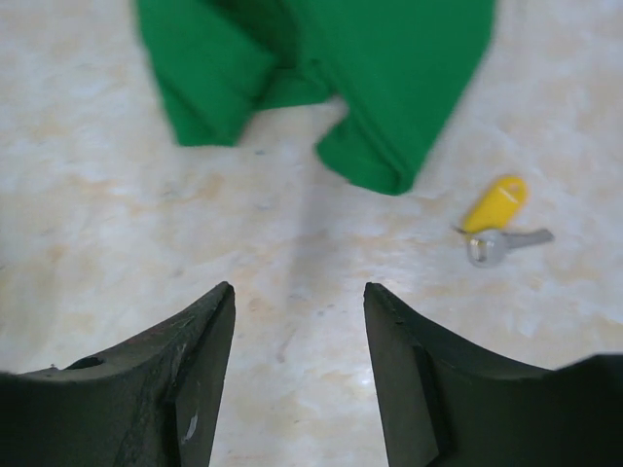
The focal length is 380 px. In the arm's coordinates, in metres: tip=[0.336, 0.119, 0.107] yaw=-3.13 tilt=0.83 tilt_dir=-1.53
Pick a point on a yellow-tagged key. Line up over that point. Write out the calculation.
Yellow-tagged key: at (504, 197)
Spot straight below the gripper: (308, 261)
Offset right in the picture ≈ 0.122 m
Offset up in the picture ≈ 0.042 m
Picture right, in the arm's axes = (cos(yaw), sin(yaw)) = (cos(-3.13), sin(-3.13)) = (-1.000, -0.012)
Picture up, in the arm's axes = (-sin(yaw), cos(yaw)) = (0.012, -1.000)
Move = offset right × picture right + offset up × picture up = 0.122 × (-1.000, -0.012) + 0.042 × (0.012, -1.000) = (-0.121, -0.043) m
Goal = tip + move = (0.336, 0.119) + (-0.121, -0.043) = (0.215, 0.076) m
Length of the move = √((-0.121)² + (-0.043)²) = 0.128 m
Already lined up (within 0.02 m)? 0.128 ≥ 0.02, so no
